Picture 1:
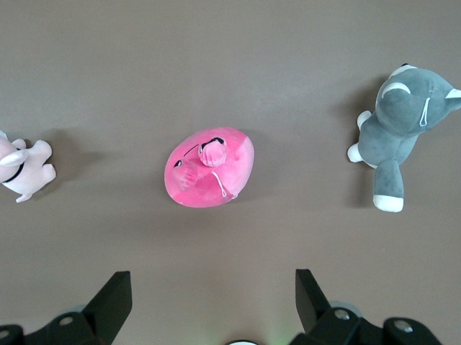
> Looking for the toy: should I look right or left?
left
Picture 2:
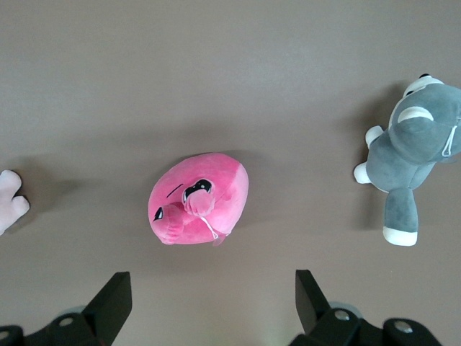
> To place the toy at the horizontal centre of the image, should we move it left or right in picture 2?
left
